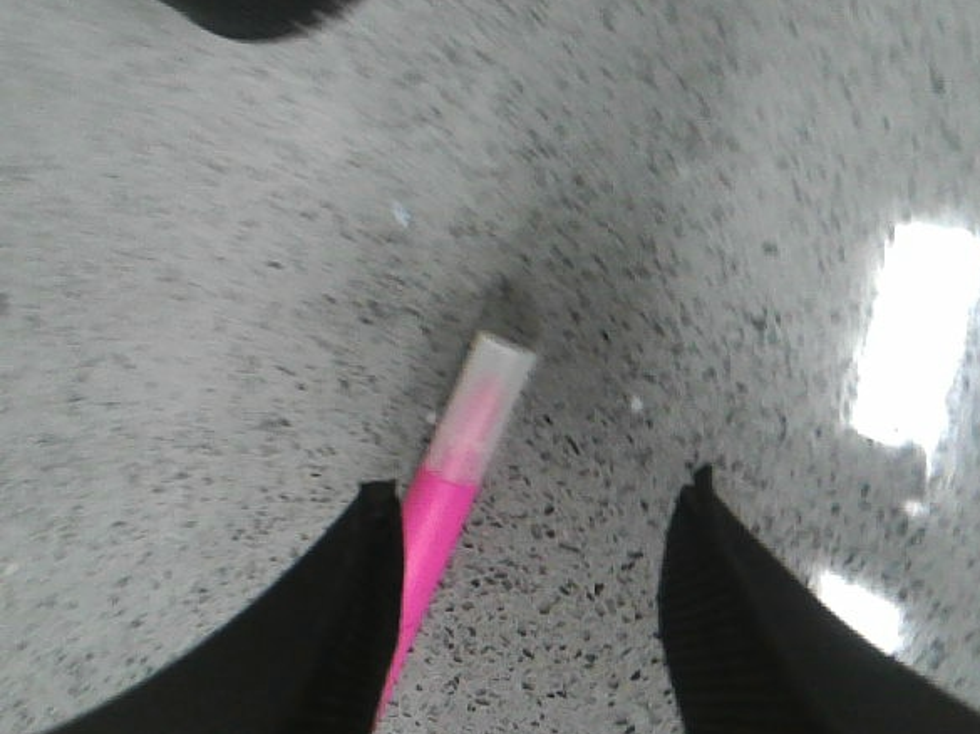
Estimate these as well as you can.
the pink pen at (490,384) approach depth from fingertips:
3.2 in
